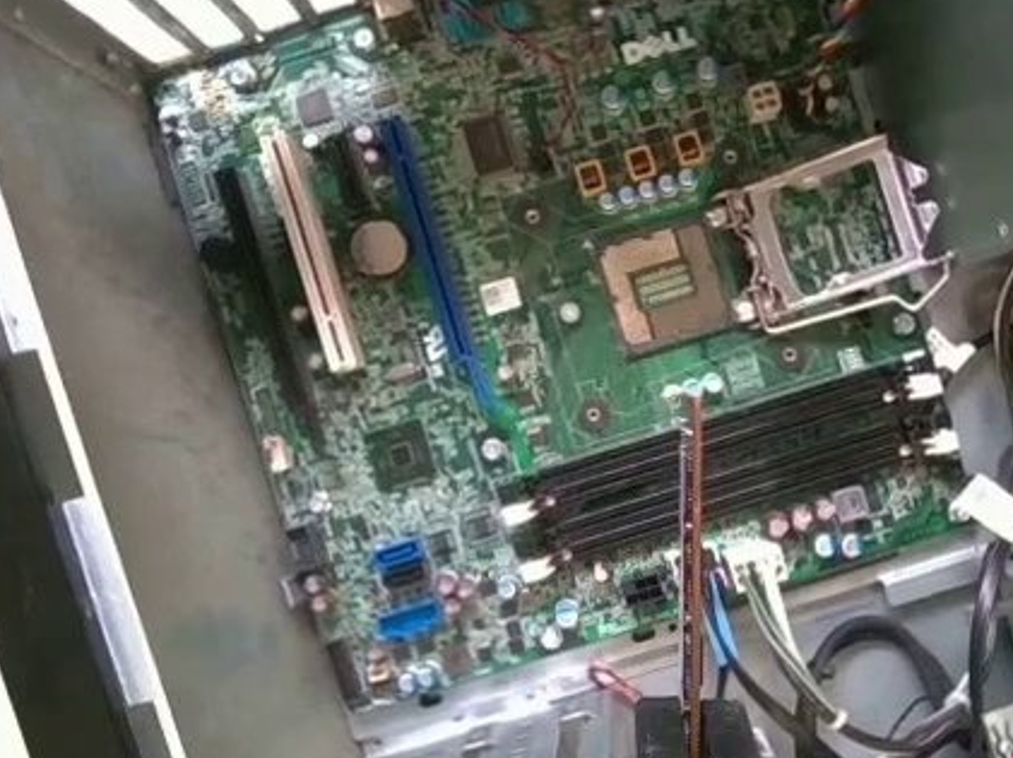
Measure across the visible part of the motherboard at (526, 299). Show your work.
Actual span ≈ 24.8 cm
Edges: (239, 379), (911, 192)
Span in pixels = √((911 − 239)² + (379 − 192)²) = 698 px
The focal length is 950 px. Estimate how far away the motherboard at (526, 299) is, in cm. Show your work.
Depth = focal length × actual span ÷ span in pixels = 950 × 24.8 ÷ 698 = 33.8 cm
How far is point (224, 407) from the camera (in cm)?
33.6
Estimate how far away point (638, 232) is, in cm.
34.4
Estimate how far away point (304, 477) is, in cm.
34.9
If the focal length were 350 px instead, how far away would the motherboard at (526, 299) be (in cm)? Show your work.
Depth = focal length × actual span ÷ span in pixels = 350 × 24.8 ÷ 698 = 12.4 cm
